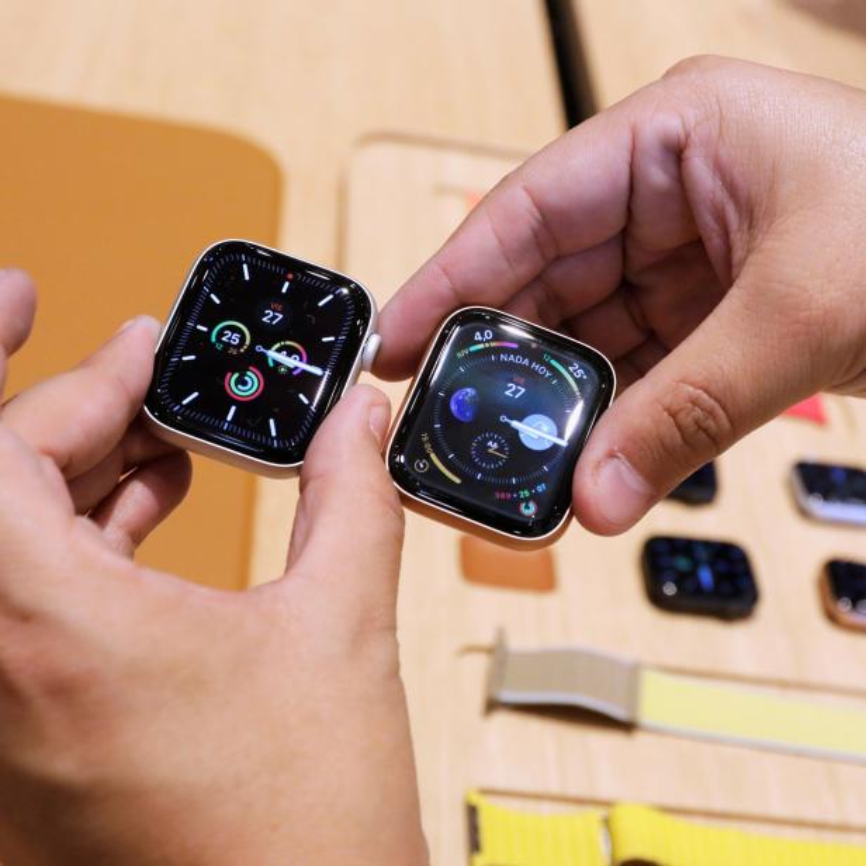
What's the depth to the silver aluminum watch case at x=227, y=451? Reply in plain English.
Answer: It's 27.1 cm away.
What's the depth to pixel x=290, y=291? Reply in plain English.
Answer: It's 28.5 cm away.
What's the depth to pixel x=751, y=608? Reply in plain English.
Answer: It's 32.6 cm away.
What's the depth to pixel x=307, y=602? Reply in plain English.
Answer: It's 22.8 cm away.
